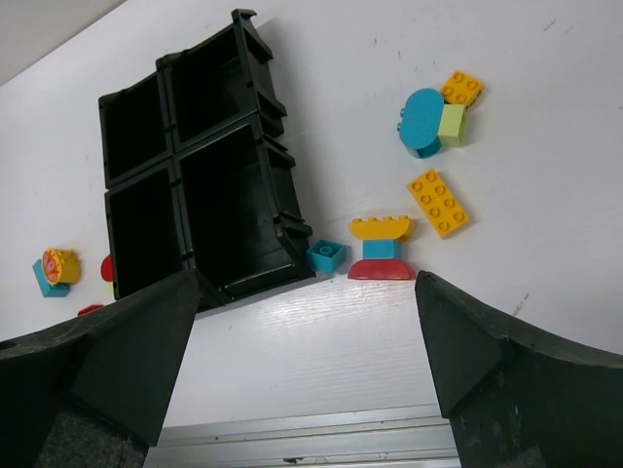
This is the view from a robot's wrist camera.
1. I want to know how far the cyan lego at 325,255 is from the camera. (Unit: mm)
Around 404mm.
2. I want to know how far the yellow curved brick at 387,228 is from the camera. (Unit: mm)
Around 375mm.
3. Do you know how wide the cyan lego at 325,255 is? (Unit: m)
Around 0.042m.
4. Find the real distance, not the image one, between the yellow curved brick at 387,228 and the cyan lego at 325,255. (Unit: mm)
Around 73mm.
